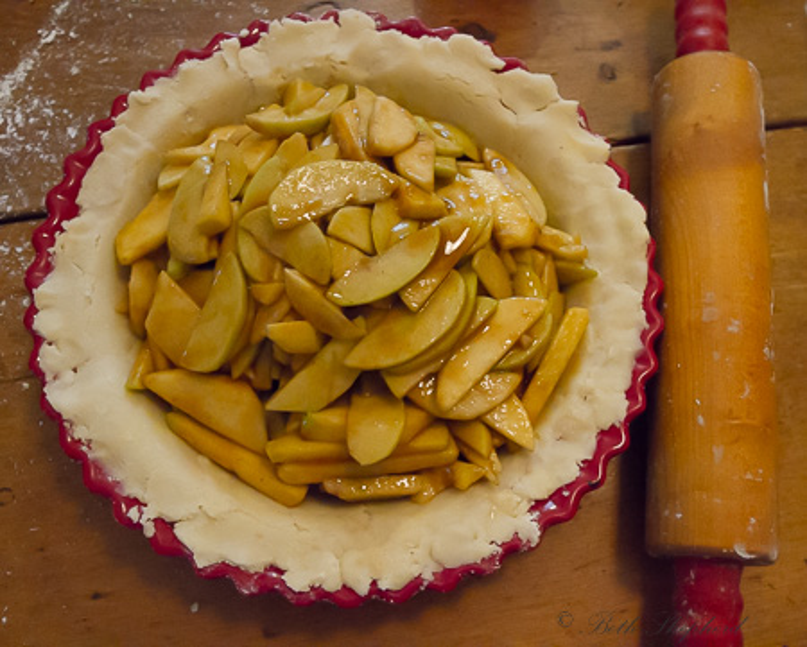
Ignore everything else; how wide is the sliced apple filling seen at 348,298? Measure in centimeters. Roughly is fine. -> 21cm
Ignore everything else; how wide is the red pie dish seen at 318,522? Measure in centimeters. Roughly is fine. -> 28cm
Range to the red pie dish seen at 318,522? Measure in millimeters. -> 500mm
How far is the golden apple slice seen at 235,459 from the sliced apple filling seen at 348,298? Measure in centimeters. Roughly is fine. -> 9cm
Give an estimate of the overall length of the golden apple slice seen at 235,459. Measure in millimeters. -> 71mm
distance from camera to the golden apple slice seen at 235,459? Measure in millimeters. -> 498mm
